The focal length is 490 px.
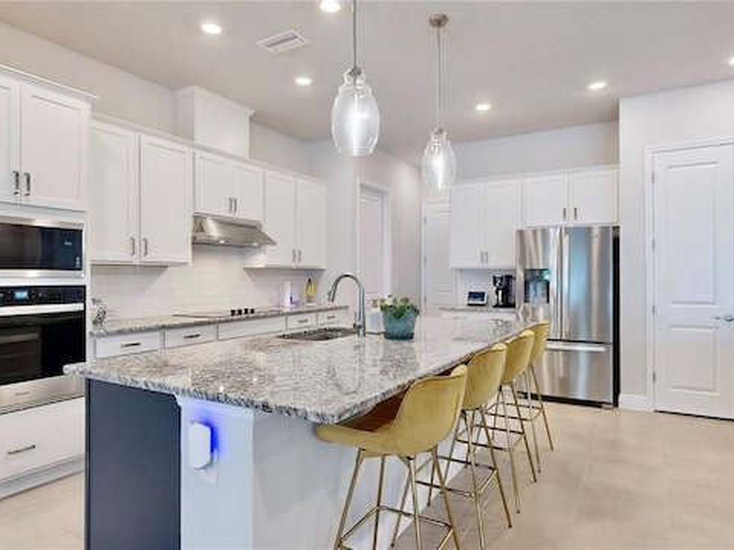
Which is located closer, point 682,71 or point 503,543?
point 503,543

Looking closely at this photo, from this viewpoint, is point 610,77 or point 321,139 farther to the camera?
point 321,139

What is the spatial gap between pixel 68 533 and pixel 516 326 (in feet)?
8.97

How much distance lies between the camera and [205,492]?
1497 millimetres

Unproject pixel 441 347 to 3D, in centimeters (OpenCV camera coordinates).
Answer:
(35, 35, 234)

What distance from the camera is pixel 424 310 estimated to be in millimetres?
7057

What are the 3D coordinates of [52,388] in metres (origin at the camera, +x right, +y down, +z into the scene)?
(-1.84, 0.67, 2.87)

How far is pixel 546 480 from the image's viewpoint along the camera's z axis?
2.92m

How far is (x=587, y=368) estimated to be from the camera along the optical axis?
4.63 m

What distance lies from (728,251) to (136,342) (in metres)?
4.68

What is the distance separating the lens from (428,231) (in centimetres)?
717

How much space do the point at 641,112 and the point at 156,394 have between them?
4.62m

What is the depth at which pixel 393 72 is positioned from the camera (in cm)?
391

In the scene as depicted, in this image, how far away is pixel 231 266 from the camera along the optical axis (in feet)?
15.7

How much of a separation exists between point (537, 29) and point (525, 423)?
117 inches

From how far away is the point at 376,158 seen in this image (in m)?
6.11

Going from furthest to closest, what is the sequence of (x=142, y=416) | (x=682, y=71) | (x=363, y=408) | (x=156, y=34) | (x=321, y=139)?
(x=321, y=139) > (x=682, y=71) > (x=156, y=34) > (x=142, y=416) > (x=363, y=408)

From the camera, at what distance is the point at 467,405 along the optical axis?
6.97 feet

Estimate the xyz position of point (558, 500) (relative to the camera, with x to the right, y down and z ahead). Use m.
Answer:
(1.04, 1.22, 2.67)

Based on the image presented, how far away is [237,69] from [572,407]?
4152 millimetres

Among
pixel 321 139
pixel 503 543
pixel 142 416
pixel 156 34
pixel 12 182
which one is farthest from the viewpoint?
pixel 321 139

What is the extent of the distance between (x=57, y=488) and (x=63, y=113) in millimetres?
2189

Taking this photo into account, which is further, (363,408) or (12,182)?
(12,182)
